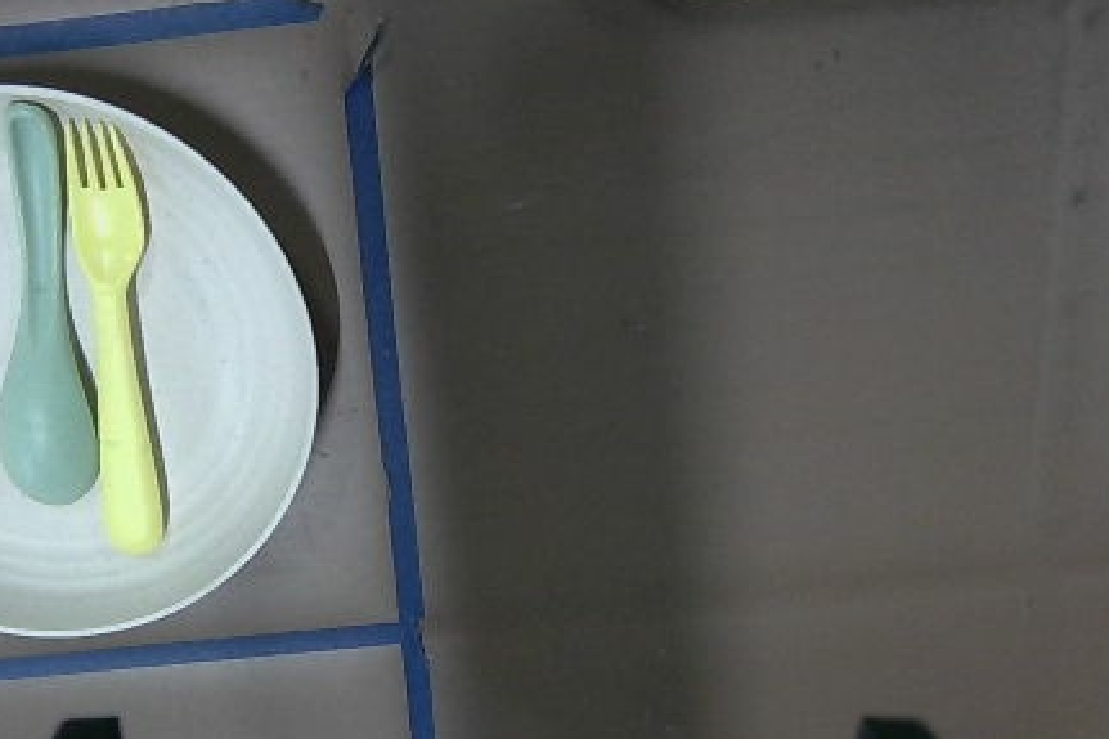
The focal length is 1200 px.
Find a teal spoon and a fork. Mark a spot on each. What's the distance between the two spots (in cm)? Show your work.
Teal spoon: at (45, 423), depth ≈ 43.4 cm
Fork: at (104, 186), depth ≈ 40.7 cm
Difference in the image plane ≈ 8.6 cm
Depth difference = 43.4 - 40.7 = 2.7 cm
Distance = sqrt(difference in the image plane^2 + depth difference^2) = sqrt(8.6^2 + 2.7^2) = 9.0 cm
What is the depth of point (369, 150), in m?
0.413
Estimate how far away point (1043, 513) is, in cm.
45.2
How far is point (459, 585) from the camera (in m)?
0.466
